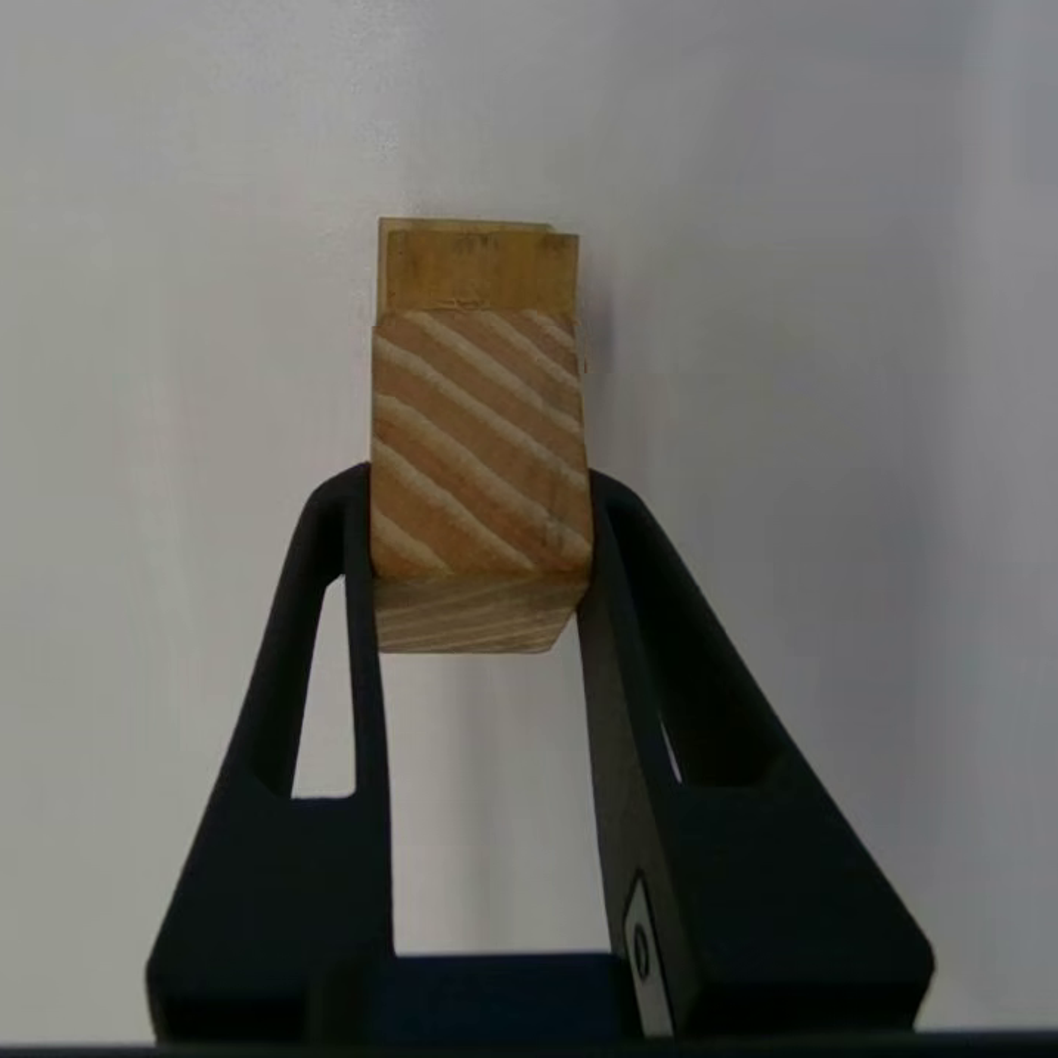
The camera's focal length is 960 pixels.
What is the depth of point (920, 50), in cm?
16.5
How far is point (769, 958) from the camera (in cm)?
6.6
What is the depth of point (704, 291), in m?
0.182
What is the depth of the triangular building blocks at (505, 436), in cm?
11.7
